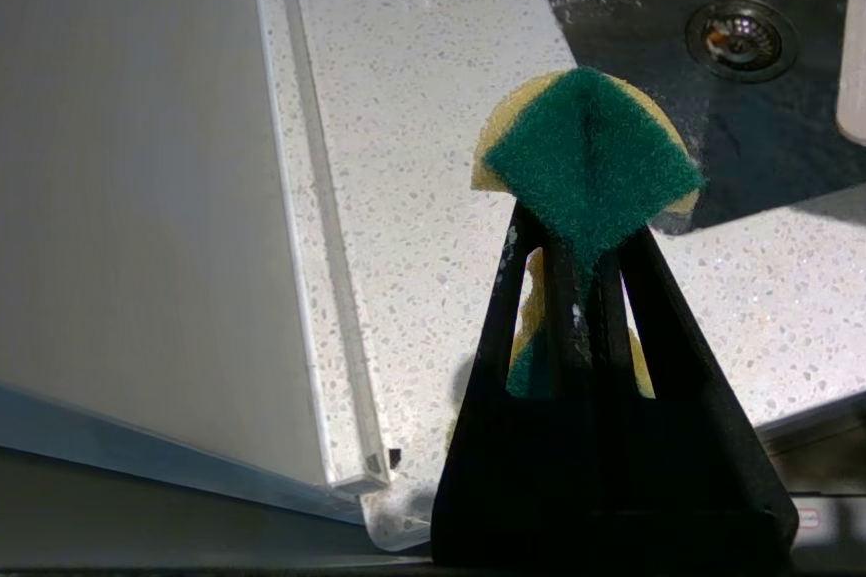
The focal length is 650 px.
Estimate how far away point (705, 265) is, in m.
0.329
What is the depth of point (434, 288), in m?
0.322
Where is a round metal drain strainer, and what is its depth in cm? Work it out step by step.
Pixel: (741, 38)
Opposite edges: (687, 25), (796, 52)
Size in the image = sqrt((796 - 687)^2 + (52 - 25)^2) = 112 px
Real size ≈ 11.9 cm
Distance = focal length * real size / size in the image = 650 * 11.9 / 112 = 69.1 cm
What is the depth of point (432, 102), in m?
0.379
